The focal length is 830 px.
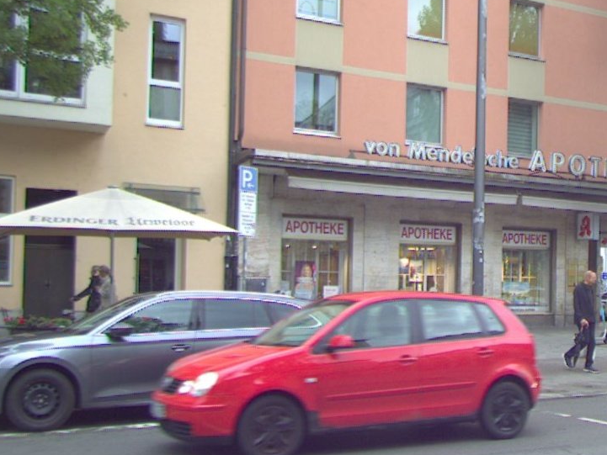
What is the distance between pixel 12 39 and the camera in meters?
15.2

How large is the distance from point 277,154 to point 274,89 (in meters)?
2.44

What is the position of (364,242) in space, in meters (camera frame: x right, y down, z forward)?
(1.67, 0.40, 22.22)

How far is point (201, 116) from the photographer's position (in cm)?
2100

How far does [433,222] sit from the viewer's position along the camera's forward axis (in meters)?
23.2

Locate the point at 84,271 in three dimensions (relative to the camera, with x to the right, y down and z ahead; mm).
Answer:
(-4830, 975, 19967)

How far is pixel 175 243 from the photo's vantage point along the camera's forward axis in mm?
21240

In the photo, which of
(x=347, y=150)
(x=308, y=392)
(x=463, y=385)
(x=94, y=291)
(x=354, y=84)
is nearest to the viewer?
(x=308, y=392)

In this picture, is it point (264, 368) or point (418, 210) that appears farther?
point (418, 210)

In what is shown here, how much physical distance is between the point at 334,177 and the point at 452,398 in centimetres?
1299

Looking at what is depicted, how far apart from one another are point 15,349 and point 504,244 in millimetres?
18357

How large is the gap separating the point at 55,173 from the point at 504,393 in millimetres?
14129

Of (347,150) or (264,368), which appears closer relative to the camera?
(264,368)

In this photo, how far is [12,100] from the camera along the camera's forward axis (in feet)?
60.7

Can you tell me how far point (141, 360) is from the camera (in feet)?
31.6

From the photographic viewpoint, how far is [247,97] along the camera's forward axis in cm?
2125

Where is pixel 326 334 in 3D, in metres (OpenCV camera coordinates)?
(0.23, 0.96, 7.81)

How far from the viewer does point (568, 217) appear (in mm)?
24355

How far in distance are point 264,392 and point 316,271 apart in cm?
1558

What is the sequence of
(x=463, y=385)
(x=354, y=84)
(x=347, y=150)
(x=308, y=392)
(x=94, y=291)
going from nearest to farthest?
(x=308, y=392)
(x=463, y=385)
(x=94, y=291)
(x=347, y=150)
(x=354, y=84)

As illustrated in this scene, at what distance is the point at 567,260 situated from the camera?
947 inches

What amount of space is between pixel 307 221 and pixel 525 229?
22.5 feet

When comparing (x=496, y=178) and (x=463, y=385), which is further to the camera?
(x=496, y=178)
